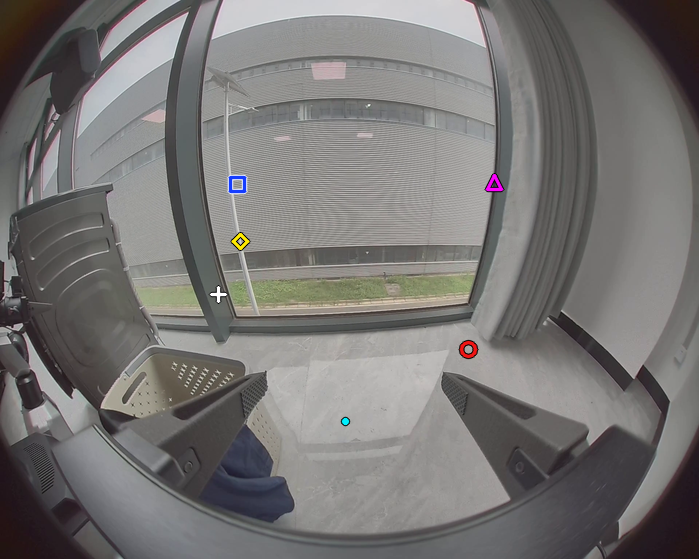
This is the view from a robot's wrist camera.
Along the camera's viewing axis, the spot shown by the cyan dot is 54.2 centimeters out.
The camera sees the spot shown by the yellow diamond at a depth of 80.9 centimeters.
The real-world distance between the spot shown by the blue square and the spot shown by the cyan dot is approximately 102.1 centimeters.
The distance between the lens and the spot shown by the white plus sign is 83.4 centimeters.
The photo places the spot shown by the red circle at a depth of 80.4 centimeters.
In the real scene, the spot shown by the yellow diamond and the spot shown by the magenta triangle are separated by 129.7 centimeters, point to point.
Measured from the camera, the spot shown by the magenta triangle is 75.6 centimeters away.
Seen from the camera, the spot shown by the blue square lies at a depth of 69.9 centimeters.
